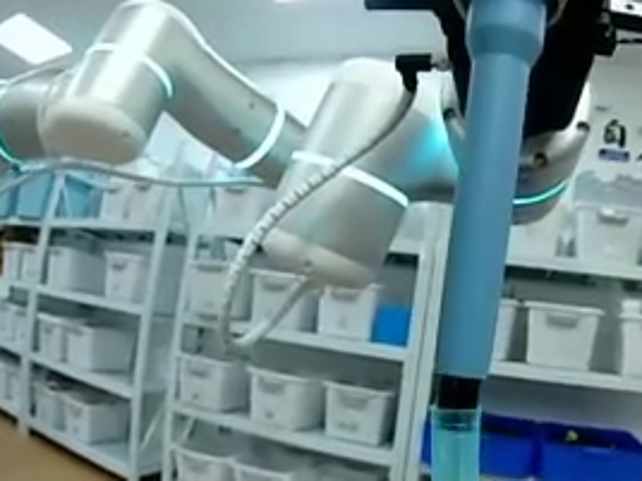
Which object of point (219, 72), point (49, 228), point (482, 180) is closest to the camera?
point (482, 180)

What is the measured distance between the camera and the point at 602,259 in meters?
1.695

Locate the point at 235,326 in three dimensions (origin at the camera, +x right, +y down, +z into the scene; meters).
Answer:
(-0.385, 0.367, 2.210)

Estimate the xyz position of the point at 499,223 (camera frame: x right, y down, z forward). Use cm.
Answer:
(3.1, -0.3, 8.6)

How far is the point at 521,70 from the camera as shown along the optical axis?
9.0cm

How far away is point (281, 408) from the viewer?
204.4 cm

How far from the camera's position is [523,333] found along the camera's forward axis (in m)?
1.823

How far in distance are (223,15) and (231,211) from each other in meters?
1.321

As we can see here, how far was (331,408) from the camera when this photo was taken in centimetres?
200.1

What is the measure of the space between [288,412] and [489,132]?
207.9 cm

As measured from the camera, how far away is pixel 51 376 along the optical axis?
3.071 metres

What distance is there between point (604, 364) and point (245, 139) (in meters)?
1.765

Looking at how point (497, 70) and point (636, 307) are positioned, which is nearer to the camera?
point (497, 70)

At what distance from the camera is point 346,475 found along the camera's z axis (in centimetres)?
207.4

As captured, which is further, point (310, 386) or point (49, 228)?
point (49, 228)

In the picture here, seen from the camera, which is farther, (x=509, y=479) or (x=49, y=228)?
(x=49, y=228)

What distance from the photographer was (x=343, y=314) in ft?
6.803

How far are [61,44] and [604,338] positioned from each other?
4.062m

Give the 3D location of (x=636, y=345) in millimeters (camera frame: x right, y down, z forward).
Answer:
(1108, 362, 1516)

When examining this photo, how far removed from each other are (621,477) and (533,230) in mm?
1018

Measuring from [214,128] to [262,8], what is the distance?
2.427 metres

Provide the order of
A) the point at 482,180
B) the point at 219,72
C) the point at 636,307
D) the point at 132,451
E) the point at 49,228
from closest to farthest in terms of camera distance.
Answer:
the point at 482,180, the point at 219,72, the point at 636,307, the point at 132,451, the point at 49,228

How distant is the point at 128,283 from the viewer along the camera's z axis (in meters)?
2.545
